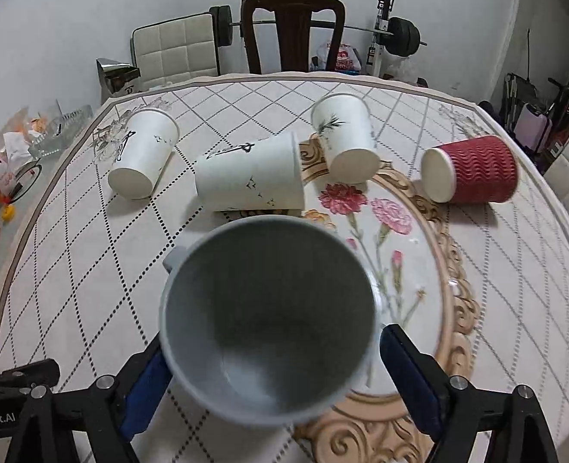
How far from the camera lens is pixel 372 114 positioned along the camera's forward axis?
1.276ft

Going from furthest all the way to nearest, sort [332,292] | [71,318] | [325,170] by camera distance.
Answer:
[325,170] > [71,318] > [332,292]

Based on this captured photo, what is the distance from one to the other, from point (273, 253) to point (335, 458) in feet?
0.478

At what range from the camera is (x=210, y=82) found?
1.518 ft

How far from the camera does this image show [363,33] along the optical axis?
1.690 metres

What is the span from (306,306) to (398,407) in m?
0.109

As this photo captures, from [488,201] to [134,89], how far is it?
1.073 metres

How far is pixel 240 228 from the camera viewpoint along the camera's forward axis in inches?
4.22

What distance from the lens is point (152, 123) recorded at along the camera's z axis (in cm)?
25.4

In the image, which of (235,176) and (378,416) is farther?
(235,176)

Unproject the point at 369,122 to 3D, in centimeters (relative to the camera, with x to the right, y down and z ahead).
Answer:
(9.2, -12.0, 26.4)

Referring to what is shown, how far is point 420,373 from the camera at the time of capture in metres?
0.071

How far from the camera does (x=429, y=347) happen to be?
0.573ft

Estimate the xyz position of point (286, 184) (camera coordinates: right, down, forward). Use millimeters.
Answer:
(2, -36, 207)

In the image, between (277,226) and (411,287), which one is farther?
(411,287)

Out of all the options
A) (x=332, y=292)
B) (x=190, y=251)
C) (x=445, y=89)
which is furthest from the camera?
(x=445, y=89)

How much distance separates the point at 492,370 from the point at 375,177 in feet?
0.778

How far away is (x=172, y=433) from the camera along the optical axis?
0.134 meters

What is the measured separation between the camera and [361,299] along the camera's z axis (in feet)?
0.349

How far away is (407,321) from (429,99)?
1.661ft

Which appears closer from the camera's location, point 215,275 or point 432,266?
point 215,275

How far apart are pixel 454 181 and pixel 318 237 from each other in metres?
0.204

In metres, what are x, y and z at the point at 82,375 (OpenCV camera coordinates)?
(-0.169, 0.115, 0.149)
